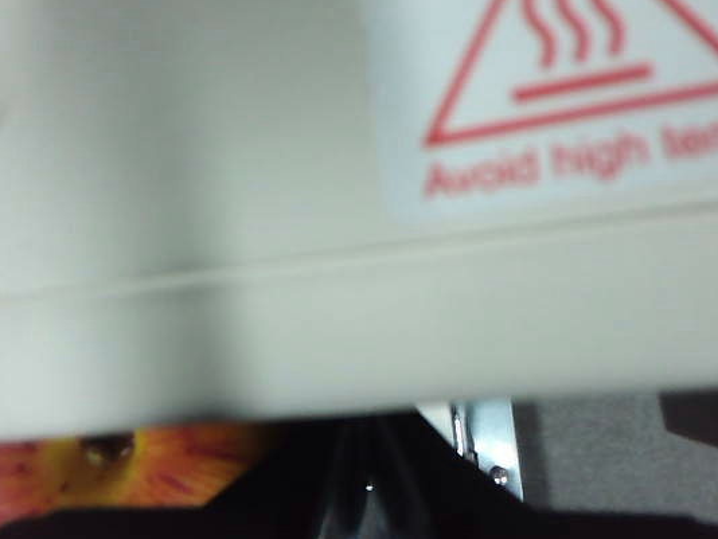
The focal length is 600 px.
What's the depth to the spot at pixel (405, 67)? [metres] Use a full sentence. In camera coordinates, the spot at pixel (405, 67) has a depth of 0.042 metres.
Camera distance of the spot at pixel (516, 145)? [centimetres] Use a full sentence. The range from the camera to the spot at pixel (516, 145) is 4.1 centimetres.
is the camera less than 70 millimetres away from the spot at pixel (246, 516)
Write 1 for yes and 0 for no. 1
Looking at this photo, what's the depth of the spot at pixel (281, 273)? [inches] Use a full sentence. The depth of the spot at pixel (281, 273) is 1.8 inches.
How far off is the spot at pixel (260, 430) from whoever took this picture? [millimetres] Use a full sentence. Relative to the camera, the spot at pixel (260, 430) sits at a depth of 113 millimetres.
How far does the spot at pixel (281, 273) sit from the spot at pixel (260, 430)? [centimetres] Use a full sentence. The spot at pixel (260, 430) and the spot at pixel (281, 273) sit about 7.6 centimetres from each other.
